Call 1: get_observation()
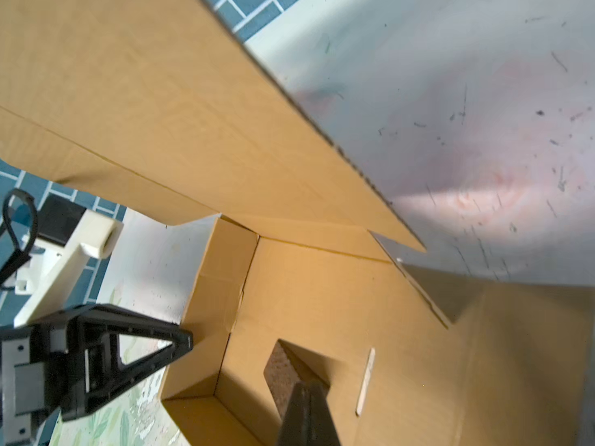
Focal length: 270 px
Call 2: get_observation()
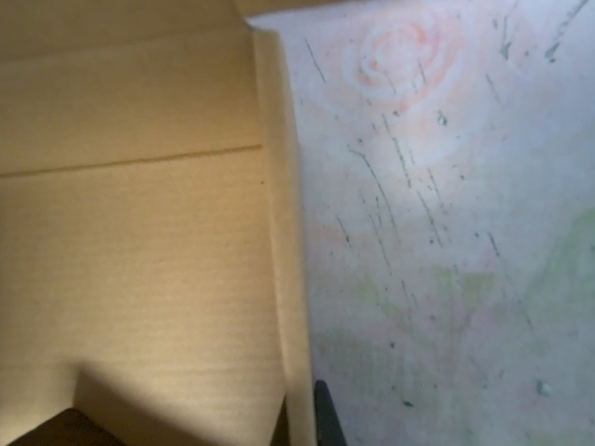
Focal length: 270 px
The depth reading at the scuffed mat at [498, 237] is 9.0 centimetres.
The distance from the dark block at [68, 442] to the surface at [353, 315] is 11.0 centimetres.
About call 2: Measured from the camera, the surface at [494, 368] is 8.6 centimetres away.
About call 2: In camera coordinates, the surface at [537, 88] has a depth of 9.3 centimetres.
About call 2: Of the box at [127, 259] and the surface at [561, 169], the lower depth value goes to the surface at [561, 169].
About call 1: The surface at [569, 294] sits 12.5 centimetres from the camera.
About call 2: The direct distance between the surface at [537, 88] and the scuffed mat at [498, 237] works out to 4.9 centimetres.
